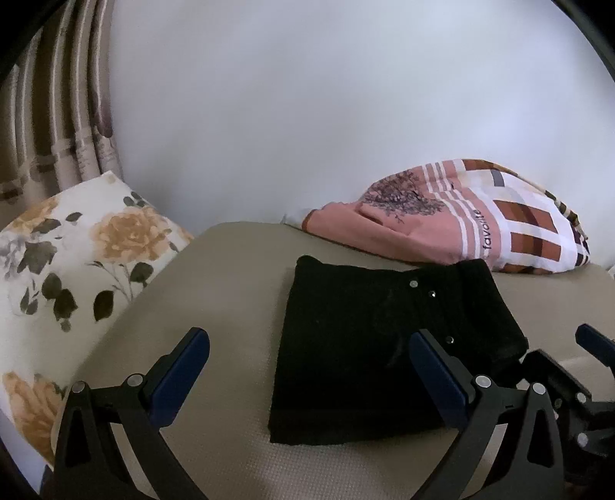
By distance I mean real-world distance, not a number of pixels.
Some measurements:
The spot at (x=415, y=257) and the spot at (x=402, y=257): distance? 2.2cm
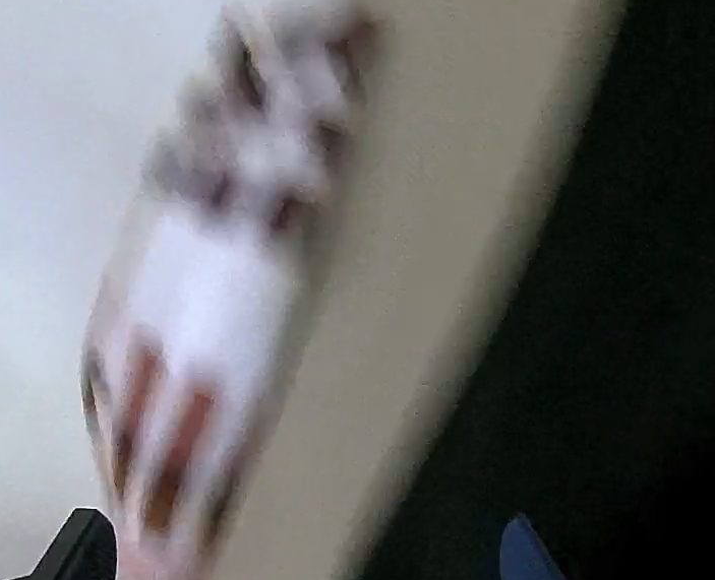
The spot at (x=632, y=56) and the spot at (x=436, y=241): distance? 14.6cm
